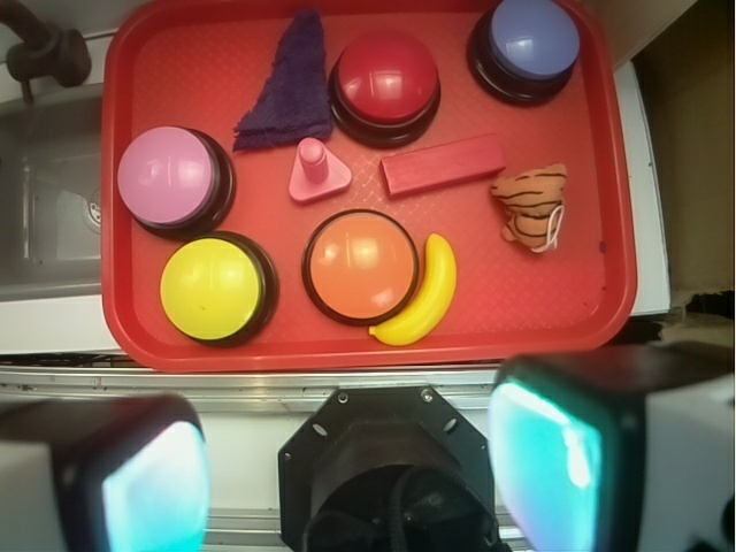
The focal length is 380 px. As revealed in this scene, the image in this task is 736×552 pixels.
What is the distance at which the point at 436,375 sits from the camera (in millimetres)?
283

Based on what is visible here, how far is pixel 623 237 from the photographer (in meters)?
0.28

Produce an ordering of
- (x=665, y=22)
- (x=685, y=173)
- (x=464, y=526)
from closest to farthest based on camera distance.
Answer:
(x=464, y=526), (x=665, y=22), (x=685, y=173)

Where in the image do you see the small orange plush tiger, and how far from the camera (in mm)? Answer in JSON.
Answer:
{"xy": [531, 205], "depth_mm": 263}

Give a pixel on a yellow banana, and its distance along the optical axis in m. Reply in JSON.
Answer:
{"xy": [422, 297], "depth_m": 0.274}

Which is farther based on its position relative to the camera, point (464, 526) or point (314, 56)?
point (314, 56)

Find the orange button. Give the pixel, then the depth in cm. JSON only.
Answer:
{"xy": [361, 266], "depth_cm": 26.1}

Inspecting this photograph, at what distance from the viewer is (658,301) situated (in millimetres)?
299

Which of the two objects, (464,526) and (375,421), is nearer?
(464,526)

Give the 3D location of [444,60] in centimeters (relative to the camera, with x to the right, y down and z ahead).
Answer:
(7.7, -18.0, 30.1)

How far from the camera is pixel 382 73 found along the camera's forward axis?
258 mm

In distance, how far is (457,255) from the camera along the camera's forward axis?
0.29 m

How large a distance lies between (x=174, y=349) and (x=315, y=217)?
0.492ft

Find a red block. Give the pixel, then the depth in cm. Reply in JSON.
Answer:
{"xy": [444, 166], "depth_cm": 28.3}

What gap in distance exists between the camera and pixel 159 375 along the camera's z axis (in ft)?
0.95

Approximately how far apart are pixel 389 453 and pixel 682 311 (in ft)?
0.93

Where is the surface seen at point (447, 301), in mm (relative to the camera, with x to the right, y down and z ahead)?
(72, 15, 277)

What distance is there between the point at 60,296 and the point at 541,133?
0.41m

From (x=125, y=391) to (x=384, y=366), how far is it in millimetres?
204

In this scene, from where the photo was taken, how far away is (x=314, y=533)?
0.20m

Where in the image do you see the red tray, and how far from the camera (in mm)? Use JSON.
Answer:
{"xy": [127, 69], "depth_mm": 297}

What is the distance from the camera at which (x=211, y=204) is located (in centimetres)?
27.6
